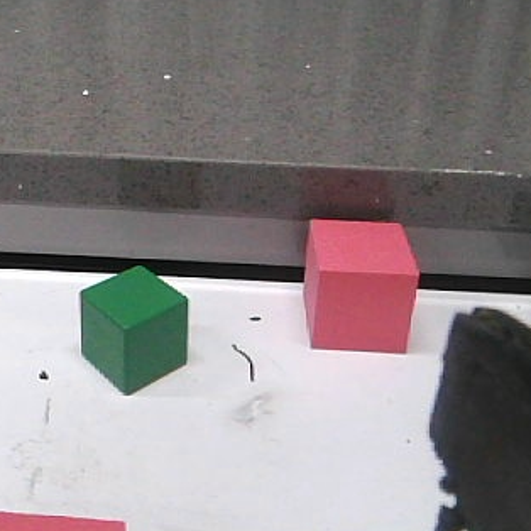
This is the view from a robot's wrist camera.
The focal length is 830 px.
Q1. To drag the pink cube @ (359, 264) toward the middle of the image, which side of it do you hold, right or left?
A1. left

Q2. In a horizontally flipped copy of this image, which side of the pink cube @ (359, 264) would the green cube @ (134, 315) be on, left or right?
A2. right

